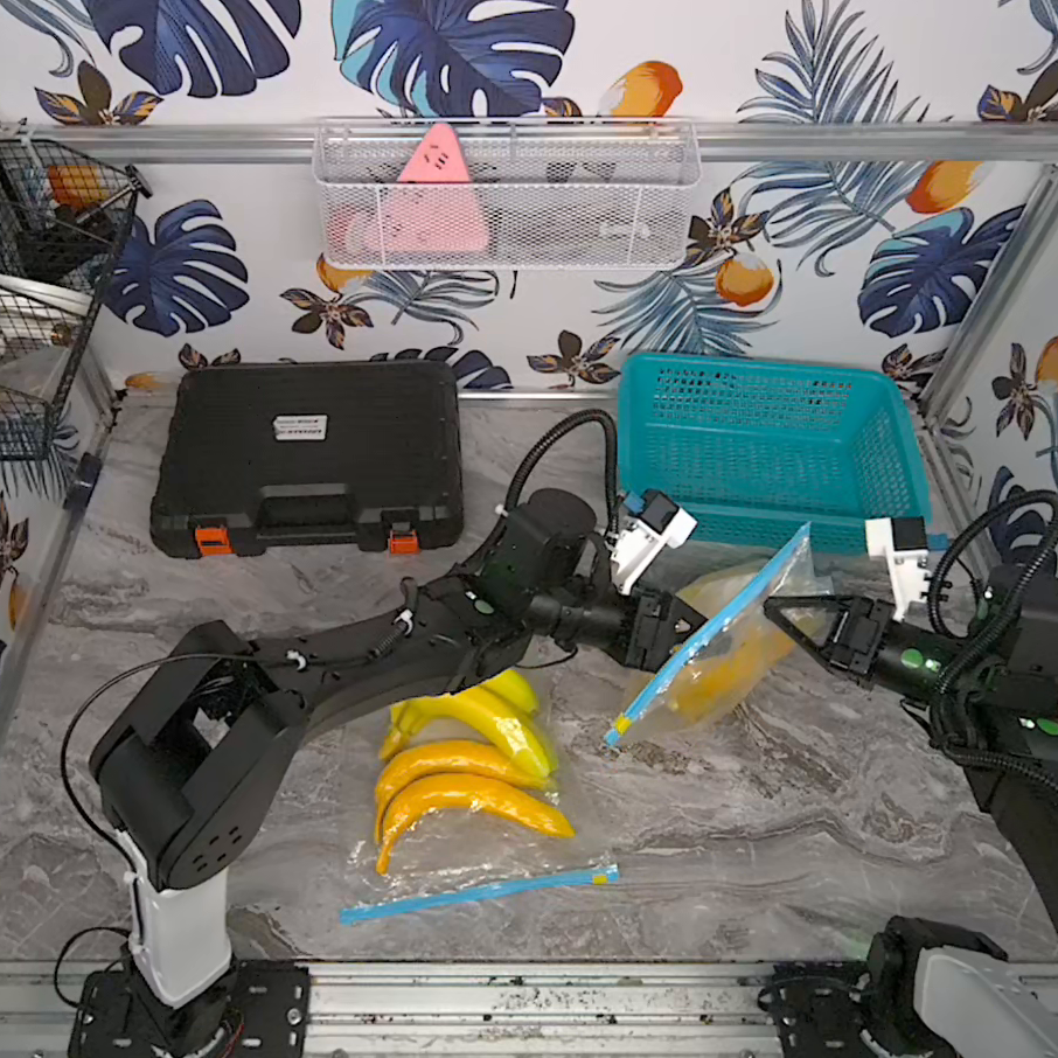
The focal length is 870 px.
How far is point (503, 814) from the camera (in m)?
0.851
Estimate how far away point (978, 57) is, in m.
0.902
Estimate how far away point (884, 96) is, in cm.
93.2
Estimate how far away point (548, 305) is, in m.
1.163
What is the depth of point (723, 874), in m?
0.842
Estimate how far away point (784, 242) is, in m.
1.078
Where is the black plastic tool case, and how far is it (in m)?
(314, 454), 1.091 m
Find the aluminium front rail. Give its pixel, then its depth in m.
(367, 1016), 0.770 m
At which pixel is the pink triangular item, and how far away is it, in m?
(434, 197), 0.939 m
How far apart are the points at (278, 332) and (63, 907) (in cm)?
72.9
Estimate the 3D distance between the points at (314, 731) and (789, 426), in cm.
88.1
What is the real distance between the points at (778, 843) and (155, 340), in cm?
99.4
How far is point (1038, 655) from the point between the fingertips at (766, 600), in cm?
21.2
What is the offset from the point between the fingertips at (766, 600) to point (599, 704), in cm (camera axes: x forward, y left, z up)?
17.8, 12.3, -13.5
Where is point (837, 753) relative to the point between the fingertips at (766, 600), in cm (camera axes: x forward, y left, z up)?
14.3, -12.3, -17.8
